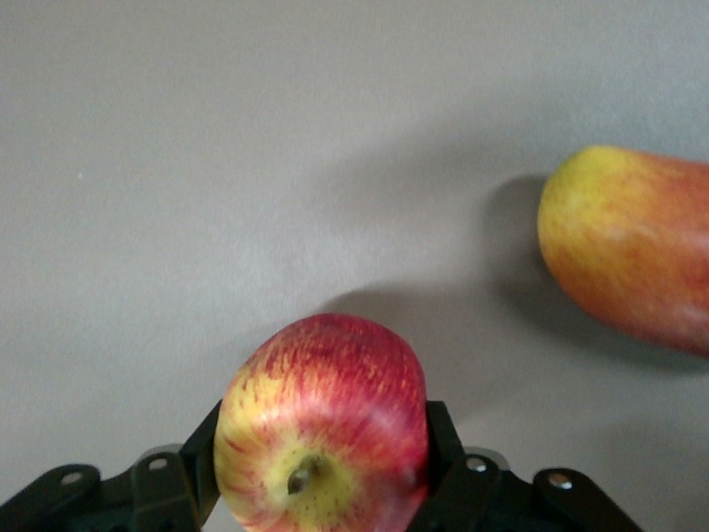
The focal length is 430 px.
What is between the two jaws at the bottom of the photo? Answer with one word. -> apple
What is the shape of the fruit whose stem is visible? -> roughly round
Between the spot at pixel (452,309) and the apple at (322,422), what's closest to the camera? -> I'd say the apple at (322,422).
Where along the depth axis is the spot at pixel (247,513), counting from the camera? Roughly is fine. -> Around 0.12 meters.
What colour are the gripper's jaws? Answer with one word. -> black
